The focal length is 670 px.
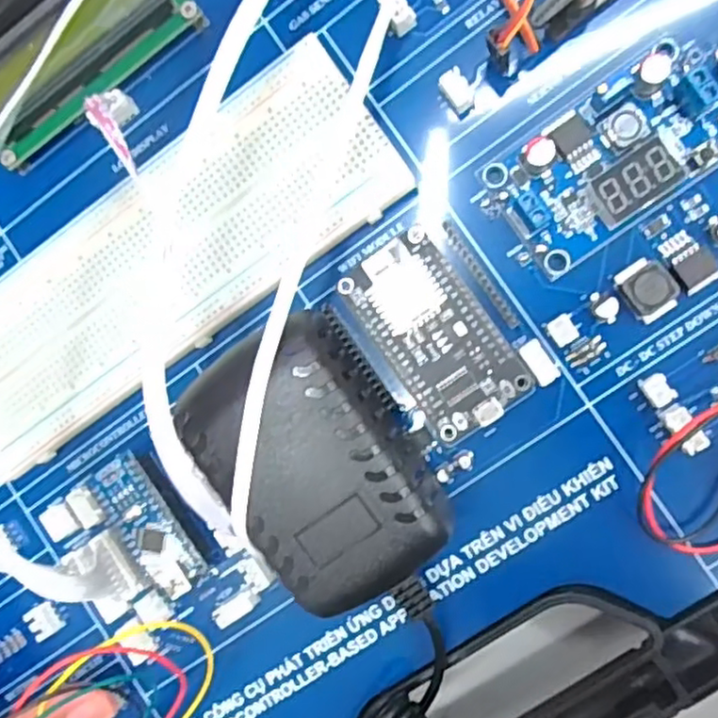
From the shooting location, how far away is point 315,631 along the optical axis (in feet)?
0.707

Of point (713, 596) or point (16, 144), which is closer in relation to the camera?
point (713, 596)

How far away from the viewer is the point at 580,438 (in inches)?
7.81

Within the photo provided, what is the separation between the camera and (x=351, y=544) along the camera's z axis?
17.6 cm

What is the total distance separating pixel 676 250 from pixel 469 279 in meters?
0.060

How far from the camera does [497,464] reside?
0.665ft

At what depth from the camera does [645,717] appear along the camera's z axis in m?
0.193

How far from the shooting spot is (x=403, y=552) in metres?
0.177

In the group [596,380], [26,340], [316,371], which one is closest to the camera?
[316,371]

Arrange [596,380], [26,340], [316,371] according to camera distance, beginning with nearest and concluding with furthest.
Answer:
[316,371] → [596,380] → [26,340]

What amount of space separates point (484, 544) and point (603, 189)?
111 millimetres

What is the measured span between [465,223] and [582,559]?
11.2 cm

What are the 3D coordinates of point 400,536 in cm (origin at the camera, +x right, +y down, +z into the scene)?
(1.1, 4.7, 17.6)

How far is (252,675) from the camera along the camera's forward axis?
218 millimetres

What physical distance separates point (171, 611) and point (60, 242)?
124mm

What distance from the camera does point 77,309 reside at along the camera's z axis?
213 mm

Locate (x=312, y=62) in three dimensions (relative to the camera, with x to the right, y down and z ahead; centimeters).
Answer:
(-1.4, -8.8, 19.9)

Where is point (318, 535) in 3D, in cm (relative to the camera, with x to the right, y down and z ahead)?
(-1.1, 4.7, 17.7)

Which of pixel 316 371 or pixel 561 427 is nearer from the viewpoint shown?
pixel 316 371

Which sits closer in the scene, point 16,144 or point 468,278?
point 468,278

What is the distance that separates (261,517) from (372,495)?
3.1 cm

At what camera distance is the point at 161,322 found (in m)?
0.209

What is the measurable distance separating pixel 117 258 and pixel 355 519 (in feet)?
0.364
